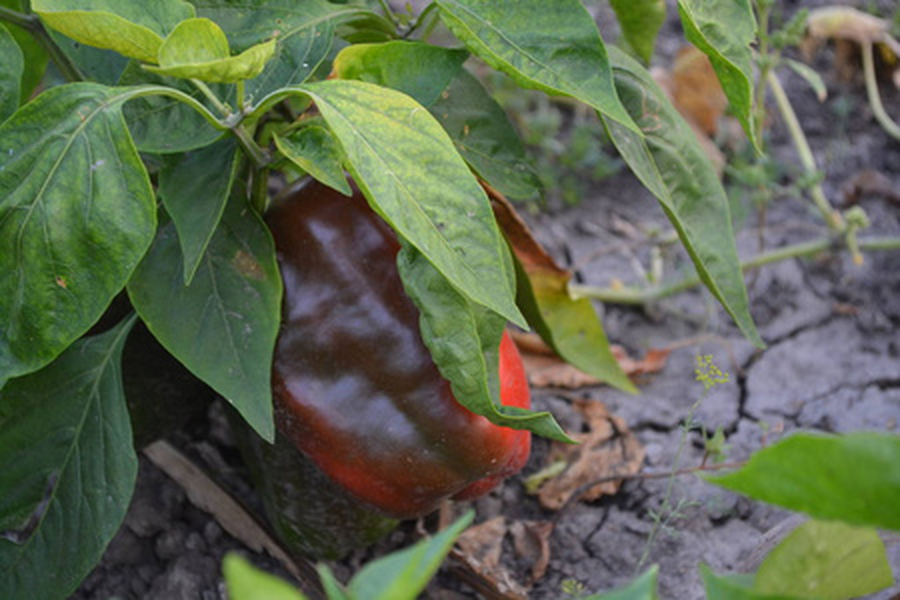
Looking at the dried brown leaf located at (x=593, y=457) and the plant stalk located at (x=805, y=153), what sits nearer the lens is the dried brown leaf.
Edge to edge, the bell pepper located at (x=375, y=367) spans 7.4 cm.
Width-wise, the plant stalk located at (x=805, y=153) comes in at 0.5 cm.
